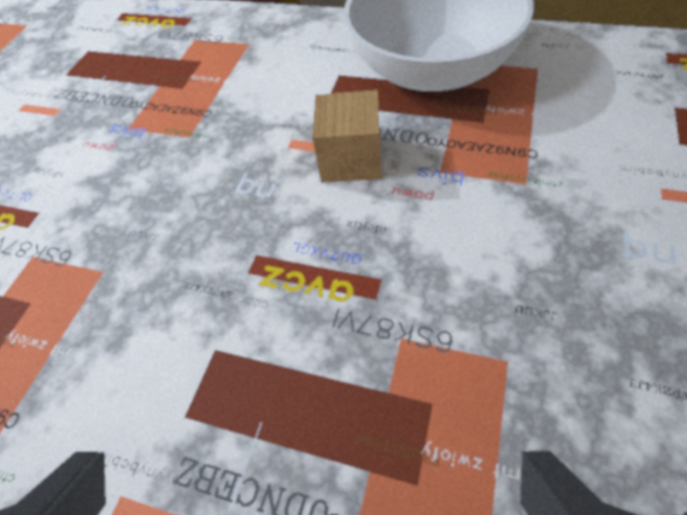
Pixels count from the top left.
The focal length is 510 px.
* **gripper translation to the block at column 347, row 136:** 1.3 centimetres to the right / 10.1 centimetres up / 13.9 centimetres forward
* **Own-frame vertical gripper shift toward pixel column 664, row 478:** down
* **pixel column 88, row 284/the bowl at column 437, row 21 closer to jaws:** pixel column 88, row 284
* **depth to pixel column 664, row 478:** 18.6 centimetres
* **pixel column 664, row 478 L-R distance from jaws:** 12.7 centimetres to the right
